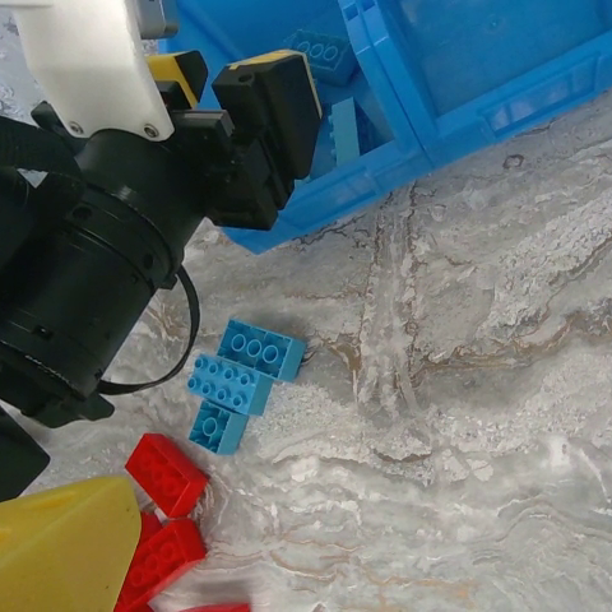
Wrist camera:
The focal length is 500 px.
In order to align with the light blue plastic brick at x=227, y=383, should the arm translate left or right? Left
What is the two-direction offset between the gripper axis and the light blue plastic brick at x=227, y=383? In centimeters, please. Left: 11.1 cm, then down: 14.0 cm
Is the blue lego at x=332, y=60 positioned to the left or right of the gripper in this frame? Left
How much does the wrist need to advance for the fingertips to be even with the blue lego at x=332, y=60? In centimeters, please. Approx. 39.1 cm
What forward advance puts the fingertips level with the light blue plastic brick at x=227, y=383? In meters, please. Approx. 0.245 m
